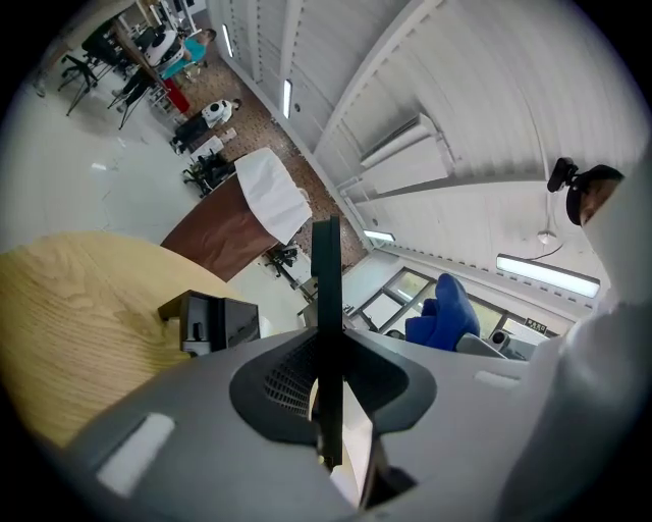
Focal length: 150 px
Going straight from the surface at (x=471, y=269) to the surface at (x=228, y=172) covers 14.8 ft.
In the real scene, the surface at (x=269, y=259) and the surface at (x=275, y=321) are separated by 5.9 ft, point to point.
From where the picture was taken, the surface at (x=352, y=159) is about 9.9 ft away.
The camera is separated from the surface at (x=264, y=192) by 2.0 ft.
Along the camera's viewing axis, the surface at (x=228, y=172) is 7.2 ft out.
